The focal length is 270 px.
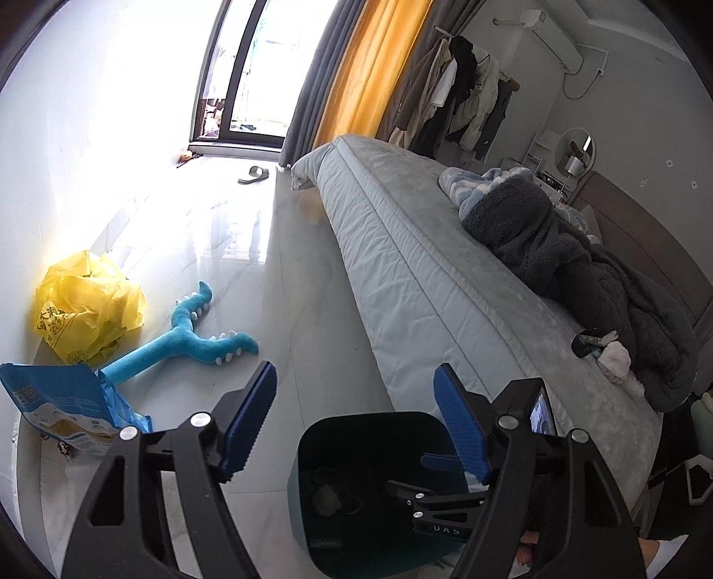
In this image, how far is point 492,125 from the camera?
1.598 metres

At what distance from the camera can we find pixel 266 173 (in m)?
1.488

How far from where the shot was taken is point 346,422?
1.058ft

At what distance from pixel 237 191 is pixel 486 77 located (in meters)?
1.880

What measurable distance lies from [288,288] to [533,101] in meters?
2.761

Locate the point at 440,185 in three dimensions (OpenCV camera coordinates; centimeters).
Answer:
(24.0, -30.8, 70.0)

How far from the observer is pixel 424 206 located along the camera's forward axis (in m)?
0.546

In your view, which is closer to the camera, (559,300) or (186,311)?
(559,300)

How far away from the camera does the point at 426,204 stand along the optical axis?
1.831ft

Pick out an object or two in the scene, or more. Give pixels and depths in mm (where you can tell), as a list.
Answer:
- bin (308, 441): 305 mm
- slipper (254, 174): 1445 mm
- blue pouch (58, 410)
- yellow plastic bag (89, 312)
- bed (446, 290): 402 mm

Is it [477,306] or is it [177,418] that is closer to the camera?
[477,306]

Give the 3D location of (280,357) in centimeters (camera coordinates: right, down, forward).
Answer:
(-19.1, 16.2, 68.0)

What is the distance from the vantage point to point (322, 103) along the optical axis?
1416mm

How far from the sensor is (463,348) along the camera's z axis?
1.155 feet

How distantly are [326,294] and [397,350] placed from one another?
48.0 cm

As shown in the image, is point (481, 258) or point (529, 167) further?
point (529, 167)

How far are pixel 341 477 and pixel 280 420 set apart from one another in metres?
0.187

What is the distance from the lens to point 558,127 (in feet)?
5.699
